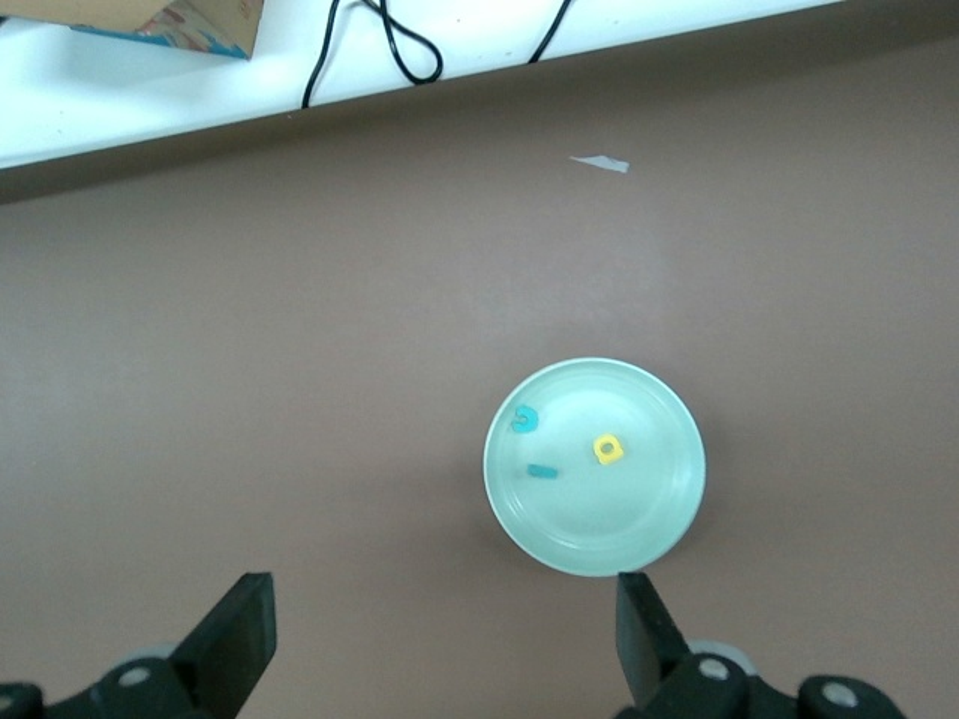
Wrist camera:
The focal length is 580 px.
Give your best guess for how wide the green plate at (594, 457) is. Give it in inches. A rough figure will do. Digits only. 8
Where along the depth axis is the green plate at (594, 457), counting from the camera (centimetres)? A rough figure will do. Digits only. 54
